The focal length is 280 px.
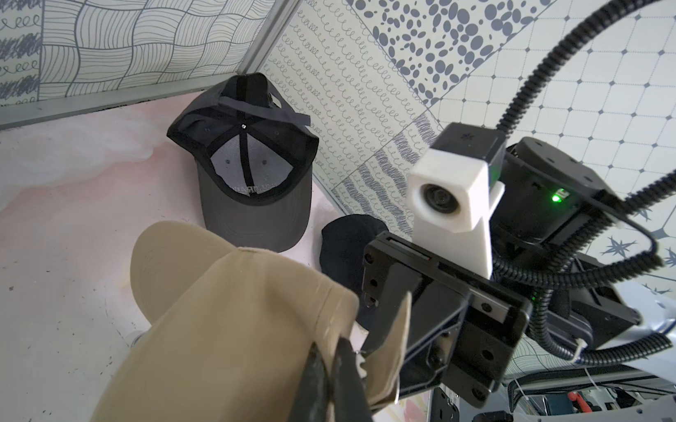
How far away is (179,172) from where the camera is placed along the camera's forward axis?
0.405 meters

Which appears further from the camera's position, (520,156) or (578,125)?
(578,125)

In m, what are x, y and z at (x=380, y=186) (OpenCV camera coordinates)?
(0.100, -0.057, 0.668)

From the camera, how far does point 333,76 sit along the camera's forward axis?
59.5 cm

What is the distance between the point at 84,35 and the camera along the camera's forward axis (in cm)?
30.8

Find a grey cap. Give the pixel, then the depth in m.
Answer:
(248,164), 0.500 m

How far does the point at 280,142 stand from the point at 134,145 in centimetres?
22.1

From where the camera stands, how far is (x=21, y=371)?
227 mm

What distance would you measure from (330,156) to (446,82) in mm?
297

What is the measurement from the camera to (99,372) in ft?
0.847

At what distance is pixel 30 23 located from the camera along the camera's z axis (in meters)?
0.259

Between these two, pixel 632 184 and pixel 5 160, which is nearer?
pixel 5 160

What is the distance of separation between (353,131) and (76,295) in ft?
1.738

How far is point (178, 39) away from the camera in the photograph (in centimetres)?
42.3

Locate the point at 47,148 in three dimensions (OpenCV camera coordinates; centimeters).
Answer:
(-33.1, -6.7, 30.2)

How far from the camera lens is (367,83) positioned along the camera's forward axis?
1.879 ft

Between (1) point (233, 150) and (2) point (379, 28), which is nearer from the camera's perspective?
(1) point (233, 150)

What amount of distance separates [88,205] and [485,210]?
15.56 inches
